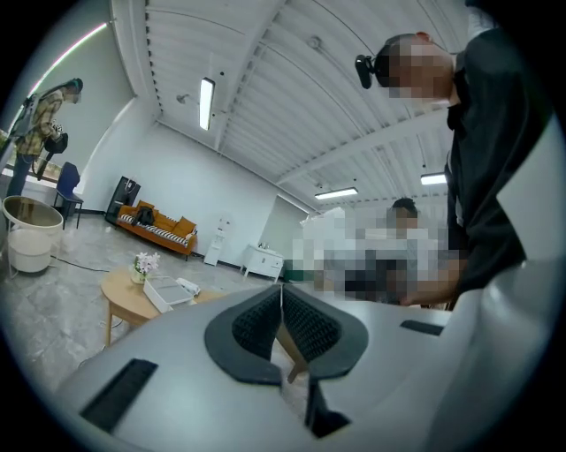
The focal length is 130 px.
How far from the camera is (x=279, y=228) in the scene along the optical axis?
444.9cm

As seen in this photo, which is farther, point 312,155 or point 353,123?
point 312,155

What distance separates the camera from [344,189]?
275.6 cm

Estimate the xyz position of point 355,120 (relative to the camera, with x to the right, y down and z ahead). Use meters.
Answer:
(1.046, -1.441, 1.468)

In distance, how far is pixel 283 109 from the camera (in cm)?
171.4

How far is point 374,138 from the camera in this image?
4.873 feet

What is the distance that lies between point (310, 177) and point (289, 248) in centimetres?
256.2

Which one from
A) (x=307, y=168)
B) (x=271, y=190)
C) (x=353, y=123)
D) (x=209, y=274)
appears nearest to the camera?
(x=353, y=123)

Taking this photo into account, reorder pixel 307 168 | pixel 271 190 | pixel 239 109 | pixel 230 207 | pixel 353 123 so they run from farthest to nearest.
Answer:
1. pixel 271 190
2. pixel 230 207
3. pixel 307 168
4. pixel 239 109
5. pixel 353 123

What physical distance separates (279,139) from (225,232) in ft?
8.26

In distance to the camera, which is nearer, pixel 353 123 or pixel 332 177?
pixel 353 123

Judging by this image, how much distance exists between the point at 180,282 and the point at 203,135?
3743 mm

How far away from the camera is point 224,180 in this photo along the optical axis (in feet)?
11.23

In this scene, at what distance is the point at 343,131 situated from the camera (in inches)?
68.30

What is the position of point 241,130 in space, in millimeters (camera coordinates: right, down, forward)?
(-868, -1952, 2434)

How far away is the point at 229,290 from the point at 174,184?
2.87m

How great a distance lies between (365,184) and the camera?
2.76m

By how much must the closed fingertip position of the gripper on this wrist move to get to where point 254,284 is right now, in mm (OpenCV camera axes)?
(-673, 1449, 2787)

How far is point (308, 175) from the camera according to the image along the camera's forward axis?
10.960 feet

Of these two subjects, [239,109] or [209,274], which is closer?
[239,109]

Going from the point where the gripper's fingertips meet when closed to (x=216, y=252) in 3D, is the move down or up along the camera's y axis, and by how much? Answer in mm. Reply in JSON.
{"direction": "down", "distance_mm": 716}

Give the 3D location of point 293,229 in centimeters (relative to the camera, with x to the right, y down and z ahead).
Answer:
(38.7, 32.1, 477.0)

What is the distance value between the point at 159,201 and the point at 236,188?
6.802 ft

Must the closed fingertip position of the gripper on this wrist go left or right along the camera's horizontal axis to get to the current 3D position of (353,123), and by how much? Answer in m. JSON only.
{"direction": "right", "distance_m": 1.025}

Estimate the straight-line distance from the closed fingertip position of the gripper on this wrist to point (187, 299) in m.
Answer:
0.86

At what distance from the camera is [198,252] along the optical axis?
3074 mm

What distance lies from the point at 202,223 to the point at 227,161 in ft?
6.13
